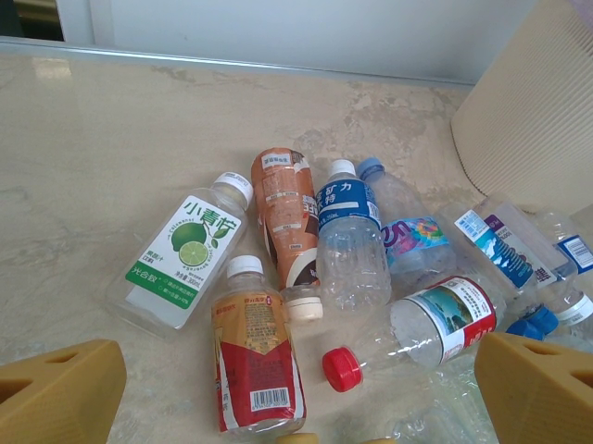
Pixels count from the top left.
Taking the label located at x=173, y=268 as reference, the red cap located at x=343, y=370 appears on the right side in the photo.
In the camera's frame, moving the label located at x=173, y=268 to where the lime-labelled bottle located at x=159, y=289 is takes 6 millimetres to the left, 13 millimetres down and 13 millimetres back.
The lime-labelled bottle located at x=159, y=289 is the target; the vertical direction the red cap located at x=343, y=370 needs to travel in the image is up.
